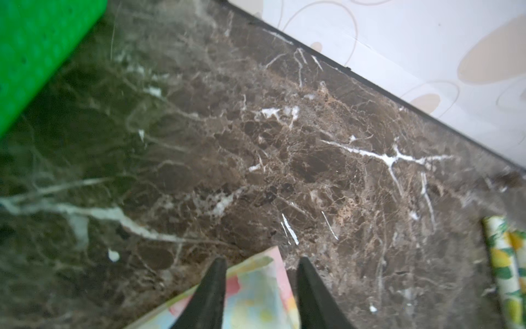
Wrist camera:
(1) lateral offset of the green perforated basket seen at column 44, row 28 from the gripper fingers? Use inches. Leave out the unit. Positive means right.
Solution: -4.1
(2) To aim the TCP right at the green perforated basket, is that up or down in the image?
Solution: up
(3) In the approach direction, what's the distance between the fingertips and the green perforated basket? Use inches. Leave out the unit.
Solution: 1.9
